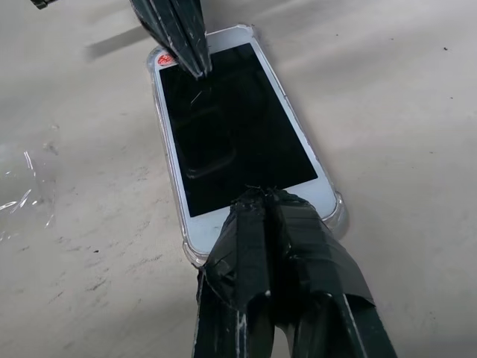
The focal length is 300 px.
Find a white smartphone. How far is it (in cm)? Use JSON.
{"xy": [234, 137], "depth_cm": 12.9}
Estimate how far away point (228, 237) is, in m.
0.071
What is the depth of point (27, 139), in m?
0.152
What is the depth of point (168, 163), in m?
0.131
